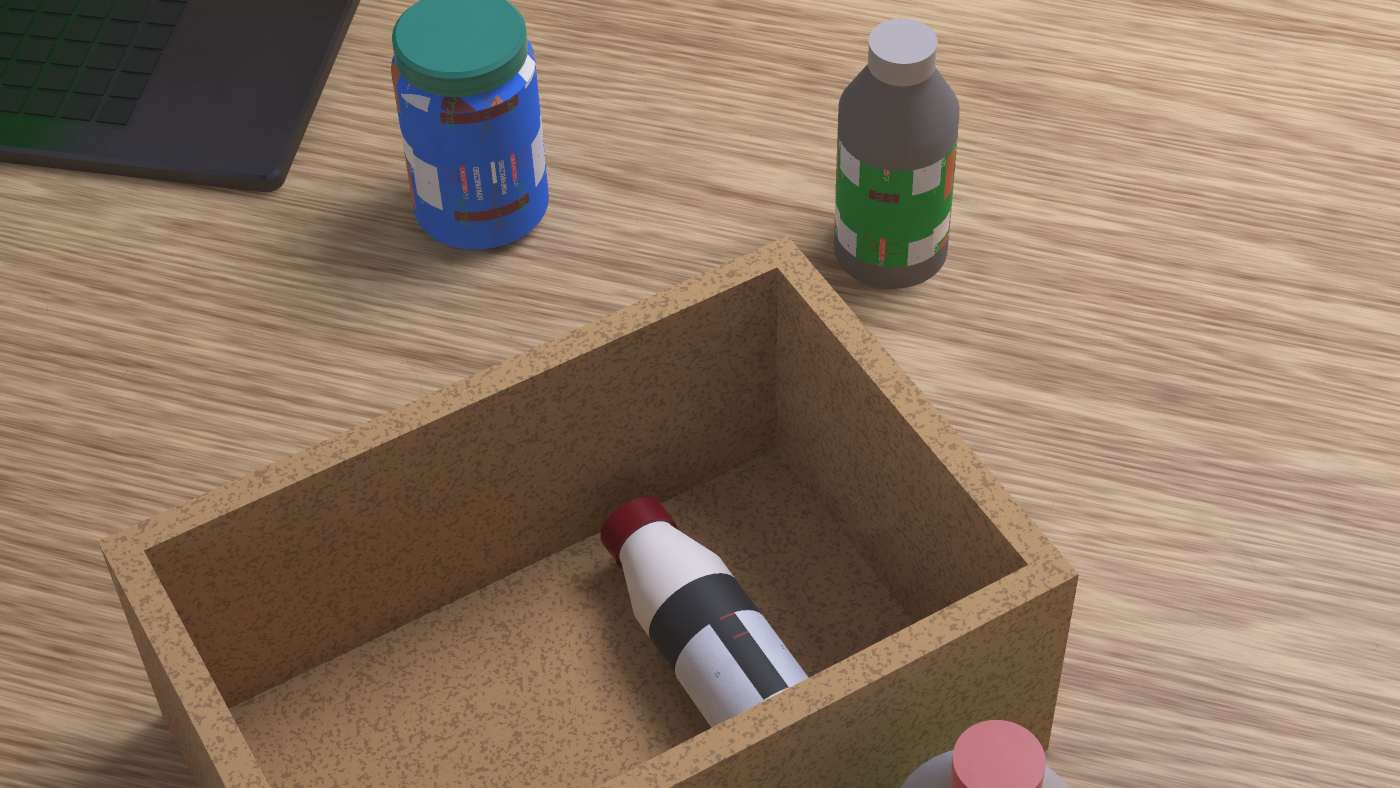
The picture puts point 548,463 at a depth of 0.944 m.
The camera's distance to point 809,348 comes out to 0.941 m.
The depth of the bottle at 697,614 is 0.917 m.
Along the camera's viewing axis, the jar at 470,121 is 1.041 m out.
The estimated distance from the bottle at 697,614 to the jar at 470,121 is 0.265 m.
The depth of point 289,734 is 0.934 m.
